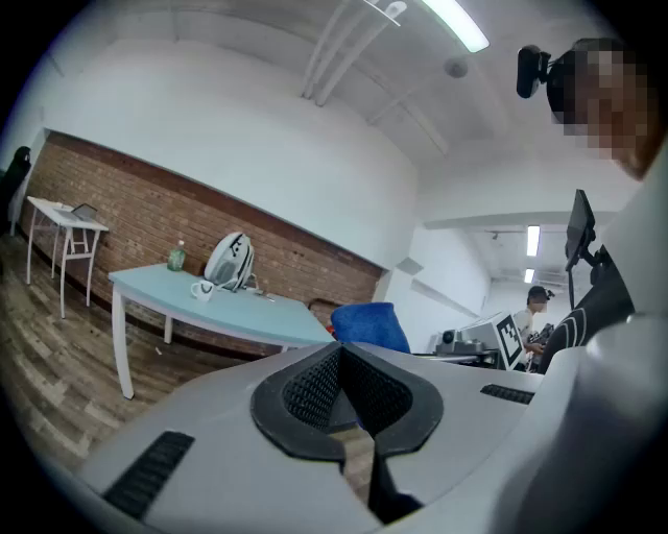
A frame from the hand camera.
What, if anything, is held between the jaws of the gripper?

Nothing.

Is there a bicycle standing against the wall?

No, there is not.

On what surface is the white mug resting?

A light blue tabletop.

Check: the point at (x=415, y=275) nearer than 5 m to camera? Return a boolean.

true

